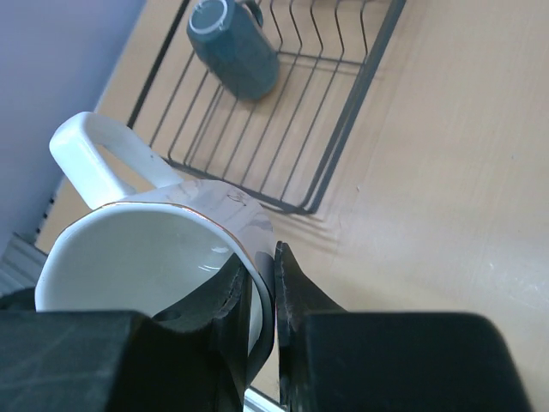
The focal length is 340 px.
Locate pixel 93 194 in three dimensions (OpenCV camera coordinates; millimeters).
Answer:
(-66, -5, 121)

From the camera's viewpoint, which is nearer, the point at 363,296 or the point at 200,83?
the point at 363,296

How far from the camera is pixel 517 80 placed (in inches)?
14.05

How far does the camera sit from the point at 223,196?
0.13m

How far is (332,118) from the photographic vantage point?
1.401ft

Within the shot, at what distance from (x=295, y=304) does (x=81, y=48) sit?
709 millimetres

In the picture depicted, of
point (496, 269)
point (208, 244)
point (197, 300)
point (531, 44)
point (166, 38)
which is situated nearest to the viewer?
point (197, 300)

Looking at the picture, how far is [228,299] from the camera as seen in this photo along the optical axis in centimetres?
8.7

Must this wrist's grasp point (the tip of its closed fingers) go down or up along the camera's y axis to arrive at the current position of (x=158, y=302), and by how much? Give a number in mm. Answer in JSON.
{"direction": "down", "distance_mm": 24}

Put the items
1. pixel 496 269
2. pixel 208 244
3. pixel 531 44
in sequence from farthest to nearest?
pixel 531 44
pixel 496 269
pixel 208 244

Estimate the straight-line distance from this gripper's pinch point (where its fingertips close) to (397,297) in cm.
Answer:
25.0

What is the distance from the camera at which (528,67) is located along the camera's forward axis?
1.168ft

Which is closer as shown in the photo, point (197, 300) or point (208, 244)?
point (197, 300)

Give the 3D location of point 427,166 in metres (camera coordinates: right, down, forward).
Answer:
(0.166, -0.047, 0.370)

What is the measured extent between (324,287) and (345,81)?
259 mm

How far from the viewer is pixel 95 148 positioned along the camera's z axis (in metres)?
0.12

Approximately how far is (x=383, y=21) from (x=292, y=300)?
1.482 feet

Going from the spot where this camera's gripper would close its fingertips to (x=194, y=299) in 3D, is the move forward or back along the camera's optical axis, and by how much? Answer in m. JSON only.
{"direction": "back", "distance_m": 0.061}

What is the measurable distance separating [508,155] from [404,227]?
4.94 inches

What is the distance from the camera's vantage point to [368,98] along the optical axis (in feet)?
1.36

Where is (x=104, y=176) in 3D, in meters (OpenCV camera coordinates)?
(-0.061, -0.011, 0.119)

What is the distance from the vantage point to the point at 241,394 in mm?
100

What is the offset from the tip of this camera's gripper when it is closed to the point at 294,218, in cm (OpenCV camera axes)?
(2.8, -0.7, 26.5)

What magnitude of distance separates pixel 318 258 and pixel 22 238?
0.55 metres

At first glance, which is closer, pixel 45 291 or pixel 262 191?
pixel 45 291

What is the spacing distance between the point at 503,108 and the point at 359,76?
6.47 inches

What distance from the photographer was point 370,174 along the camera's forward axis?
39.1 cm
